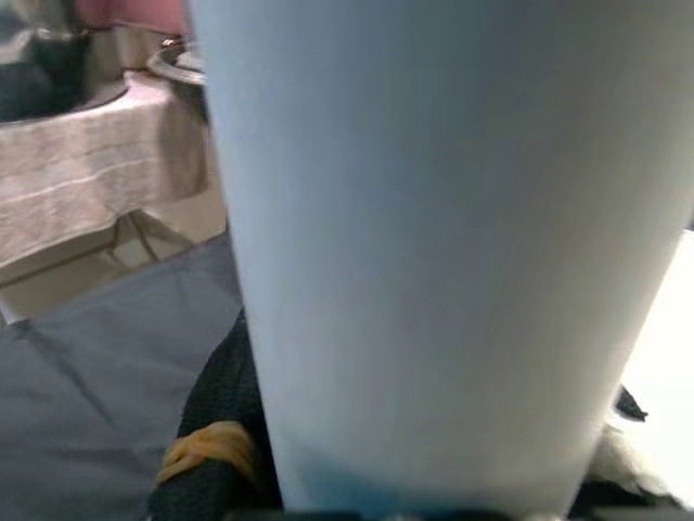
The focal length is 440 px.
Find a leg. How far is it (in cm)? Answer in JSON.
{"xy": [434, 250], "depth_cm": 4.4}
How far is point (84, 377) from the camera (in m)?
0.27
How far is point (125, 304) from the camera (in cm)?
32.9
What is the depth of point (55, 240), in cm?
62.4
